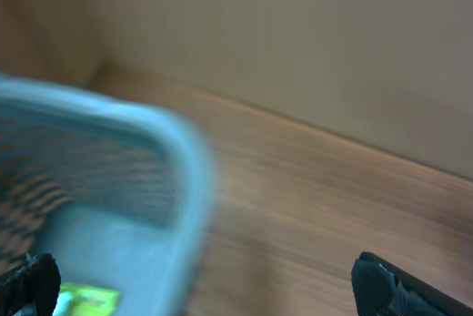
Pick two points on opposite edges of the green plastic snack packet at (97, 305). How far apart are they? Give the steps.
Actual span: about 5.9 cm
Edge pixels: (69, 305), (115, 305)
Span in the image = 115 - 69 = 46 px
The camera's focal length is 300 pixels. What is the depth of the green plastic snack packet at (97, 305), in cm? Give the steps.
Depth = focal length * actual span / span in the image = 300 * 5.9 / 46 = 38.5 cm
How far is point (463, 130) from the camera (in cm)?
41.7
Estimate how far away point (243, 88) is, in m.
0.55
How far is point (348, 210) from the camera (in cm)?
47.5
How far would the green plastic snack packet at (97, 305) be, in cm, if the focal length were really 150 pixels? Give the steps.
Depth = focal length * actual span / span in the image = 150 * 5.9 / 46 = 19.2 cm
